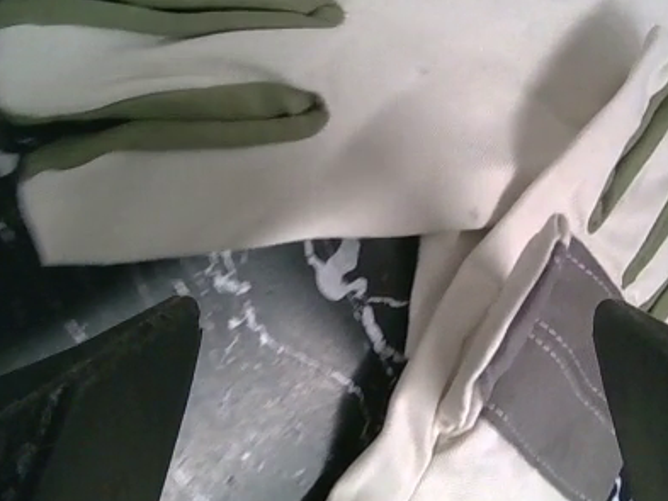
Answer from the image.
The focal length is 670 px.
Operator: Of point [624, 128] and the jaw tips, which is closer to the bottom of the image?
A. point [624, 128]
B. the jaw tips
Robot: B.
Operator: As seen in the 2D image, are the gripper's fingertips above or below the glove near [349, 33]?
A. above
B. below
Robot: B.
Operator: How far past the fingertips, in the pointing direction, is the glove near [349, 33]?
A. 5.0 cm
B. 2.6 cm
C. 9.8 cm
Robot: C.
